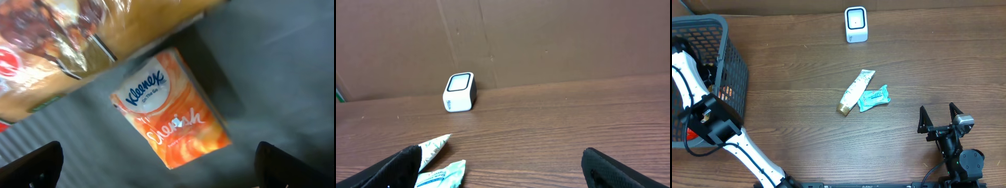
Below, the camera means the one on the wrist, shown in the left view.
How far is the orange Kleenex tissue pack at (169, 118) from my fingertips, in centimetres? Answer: 3.0 cm.
